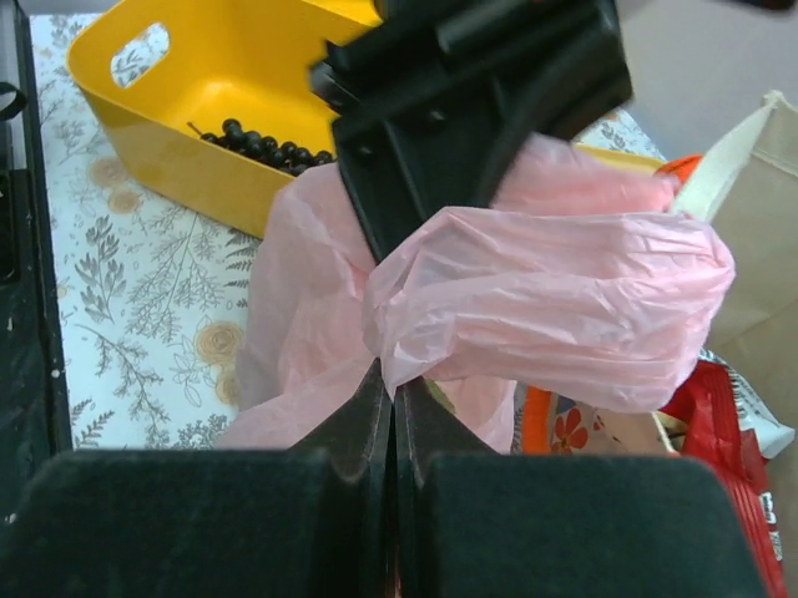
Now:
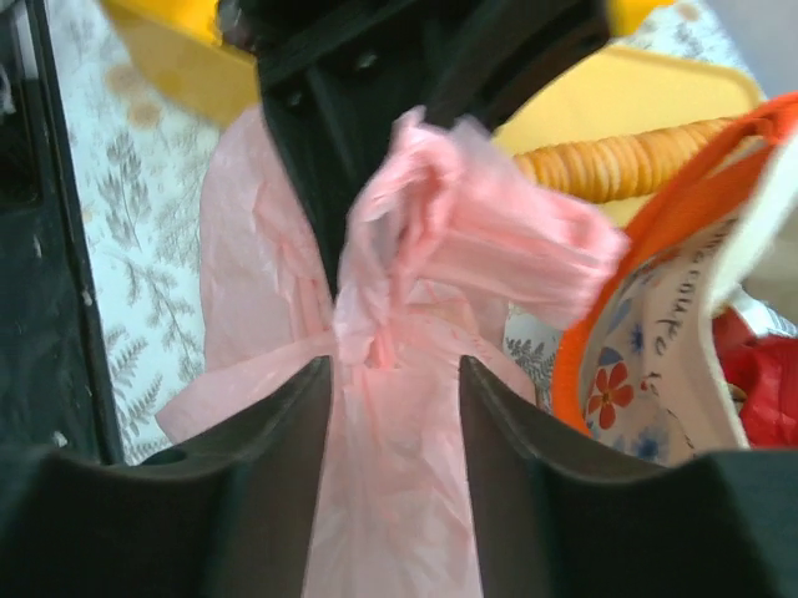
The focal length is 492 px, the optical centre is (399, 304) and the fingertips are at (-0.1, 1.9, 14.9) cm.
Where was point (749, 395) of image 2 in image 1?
[690, 425]
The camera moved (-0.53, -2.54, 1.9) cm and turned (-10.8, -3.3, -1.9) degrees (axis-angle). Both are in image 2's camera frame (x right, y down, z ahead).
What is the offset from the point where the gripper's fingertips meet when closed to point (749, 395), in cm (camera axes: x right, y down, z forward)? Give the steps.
Match in image 1: (690, 425)
Lens distortion: small
With the camera's turn undone = (690, 425) rotated by (10.8, 3.3, 1.9) degrees = (717, 342)
Parallax in y = 342 - 395 = -53 px
Pixels from centre = 342 - 304 = 38 px
Depth = (focal length * move down - pixels from centre * move ahead) / parallax = (492 * (-2.54) - 38 * 1.9) / (-53) = (-1249.68 - 72.2) / (-53) = -1321.88 / (-53) = 24.9 cm
Right of the camera: about 18.0 cm
Down from the camera: about 4.7 cm
Offset = (right, down, depth) - fingertips = (18.0, 4.7, 24.9) - (-0.1, 1.9, 14.9) = (18.1, 2.8, 10.0) cm
Between the fingers? no
